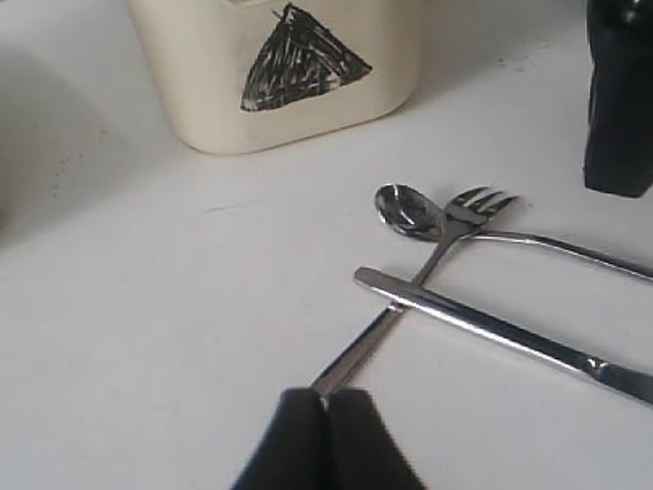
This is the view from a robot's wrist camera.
What is the Euclidean distance between the point at (558, 398) and the point at (347, 165), in millimetres?
=> Roughly 186 mm.
which one closer to camera, the point at (320, 450) or the point at (324, 92)?
=> The point at (320, 450).
Determine the distance from the point at (324, 92) to the point at (392, 205). [millimetres]
=> Roughly 89 mm.
Tell me the distance from the viewpoint to the point at (392, 205). [millimetres]
=> Roughly 385 mm.
quick check: the point at (610, 242) or the point at (347, 165) closer to cam?
=> The point at (610, 242).
